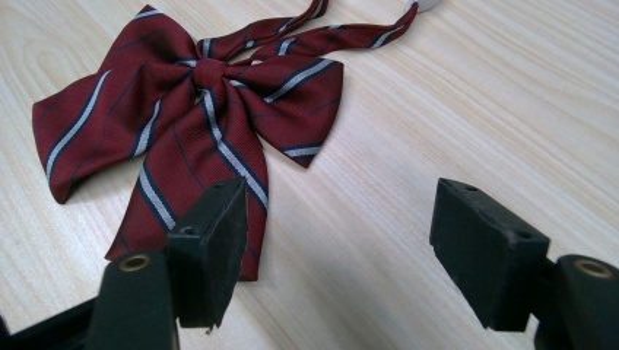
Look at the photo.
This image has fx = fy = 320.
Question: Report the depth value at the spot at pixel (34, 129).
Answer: around 6.1in

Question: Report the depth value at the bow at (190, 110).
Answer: around 6.0in

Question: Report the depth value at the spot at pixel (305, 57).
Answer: around 6.2in

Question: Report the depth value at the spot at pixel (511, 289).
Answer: around 2.7in

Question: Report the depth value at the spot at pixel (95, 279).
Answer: around 5.2in

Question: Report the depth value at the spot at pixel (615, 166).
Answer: around 5.8in

